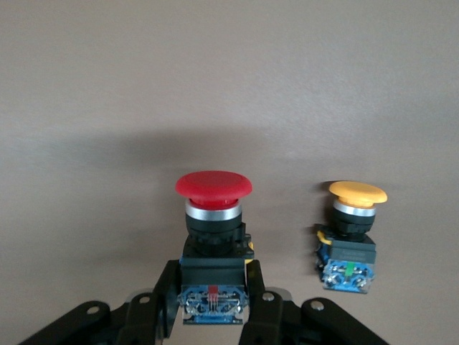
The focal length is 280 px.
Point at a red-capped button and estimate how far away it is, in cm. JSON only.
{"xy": [212, 190], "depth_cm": 13.4}
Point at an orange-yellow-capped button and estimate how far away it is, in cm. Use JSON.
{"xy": [356, 194], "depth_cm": 19.2}
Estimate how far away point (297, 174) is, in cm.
21.9
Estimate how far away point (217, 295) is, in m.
0.142
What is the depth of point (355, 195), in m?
0.192
